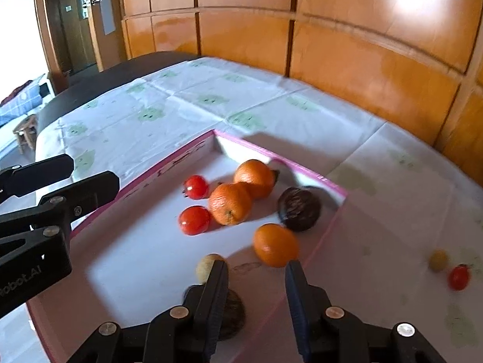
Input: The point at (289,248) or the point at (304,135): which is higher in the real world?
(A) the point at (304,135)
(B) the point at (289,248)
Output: (B)
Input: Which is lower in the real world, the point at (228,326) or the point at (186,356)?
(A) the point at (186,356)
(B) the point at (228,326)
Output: (B)
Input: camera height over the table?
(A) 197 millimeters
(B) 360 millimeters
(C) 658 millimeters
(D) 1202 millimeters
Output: (A)
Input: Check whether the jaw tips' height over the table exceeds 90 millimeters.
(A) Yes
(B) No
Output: (B)
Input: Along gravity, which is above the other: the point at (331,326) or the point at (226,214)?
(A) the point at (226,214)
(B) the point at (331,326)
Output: (B)
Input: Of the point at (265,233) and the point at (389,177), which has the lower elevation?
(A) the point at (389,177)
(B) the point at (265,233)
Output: (A)
